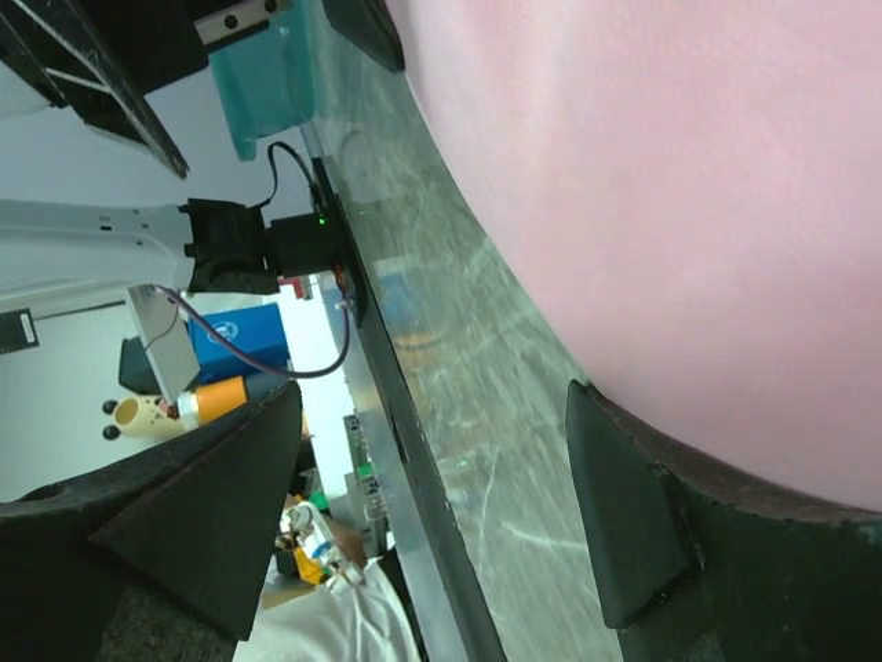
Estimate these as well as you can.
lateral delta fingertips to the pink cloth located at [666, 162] 4.4 centimeters to the right
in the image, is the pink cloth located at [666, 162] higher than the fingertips yes
